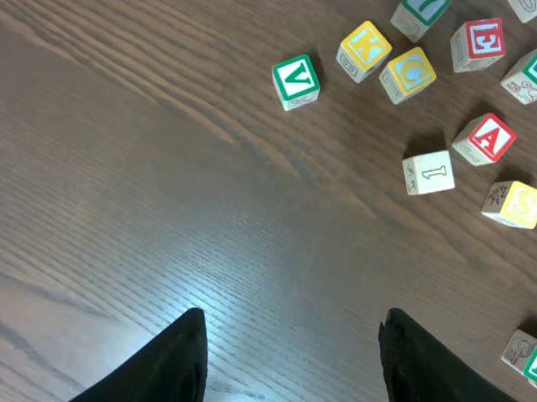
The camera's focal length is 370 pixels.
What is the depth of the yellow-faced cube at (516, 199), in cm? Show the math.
Real size ≈ 3.3 cm
Opposite edges: (505, 223), (523, 185)
Size in pixels = √((523 − 505)² + (223 − 185)²) = 42 px
Depth = focal length × real size / size in pixels = 370 × 3.3 / 42 = 29.1 cm
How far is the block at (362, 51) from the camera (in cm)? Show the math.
Real size ≈ 3.2 cm
Opposite edges: (348, 37), (377, 66)
Size in pixels = √((377 − 348)² + (66 − 37)²) = 41 px
Depth = focal length × real size / size in pixels = 370 × 3.2 / 41 = 28.9 cm
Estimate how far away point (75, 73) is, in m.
0.311
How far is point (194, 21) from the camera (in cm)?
31.1
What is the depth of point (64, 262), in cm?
31.1
